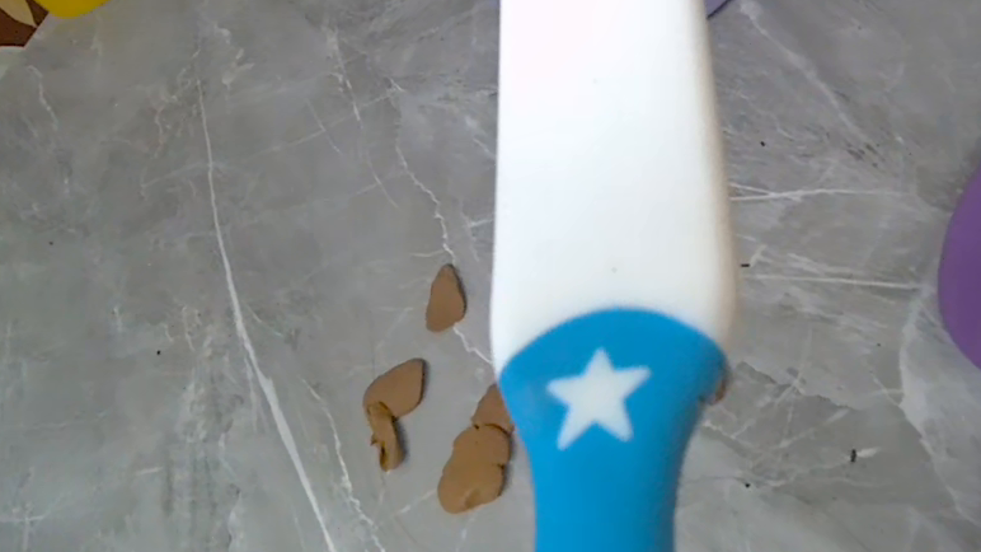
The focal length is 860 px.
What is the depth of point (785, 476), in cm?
31.1
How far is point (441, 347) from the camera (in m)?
0.386
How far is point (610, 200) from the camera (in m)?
0.118
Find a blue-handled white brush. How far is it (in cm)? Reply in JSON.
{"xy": [614, 269], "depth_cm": 11.3}
